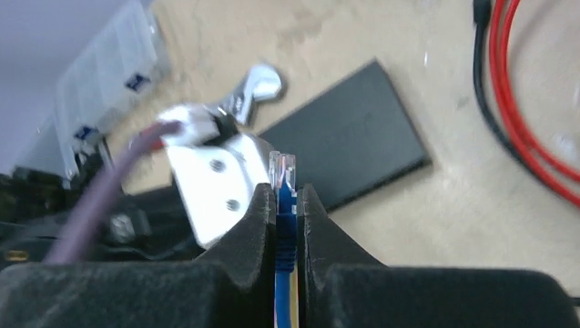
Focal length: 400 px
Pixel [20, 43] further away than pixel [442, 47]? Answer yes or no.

Yes

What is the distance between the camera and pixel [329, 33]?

403 mm

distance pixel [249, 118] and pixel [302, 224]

338 mm

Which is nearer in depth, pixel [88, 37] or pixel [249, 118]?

Pixel [249, 118]

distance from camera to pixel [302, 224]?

102 mm

